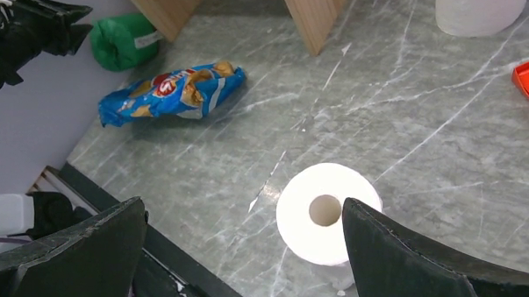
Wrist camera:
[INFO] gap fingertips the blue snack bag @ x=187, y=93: 42.0 cm
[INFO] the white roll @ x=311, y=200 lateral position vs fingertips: 6.5 cm right
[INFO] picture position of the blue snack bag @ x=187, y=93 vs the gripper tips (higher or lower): higher
